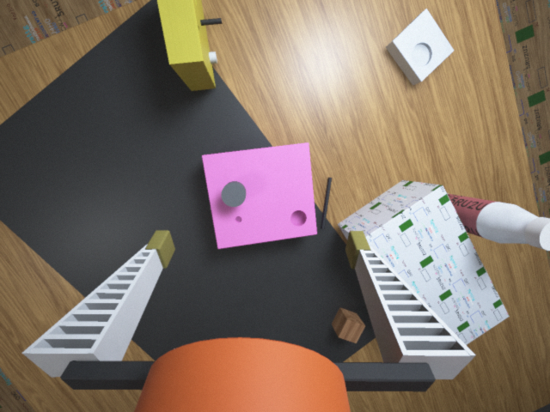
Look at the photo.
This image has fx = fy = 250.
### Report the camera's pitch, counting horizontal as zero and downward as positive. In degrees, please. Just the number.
78

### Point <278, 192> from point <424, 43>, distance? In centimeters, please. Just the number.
26.6

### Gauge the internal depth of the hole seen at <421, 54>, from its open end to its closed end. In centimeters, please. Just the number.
0.5

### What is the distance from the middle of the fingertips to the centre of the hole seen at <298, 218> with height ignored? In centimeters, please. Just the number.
5.9

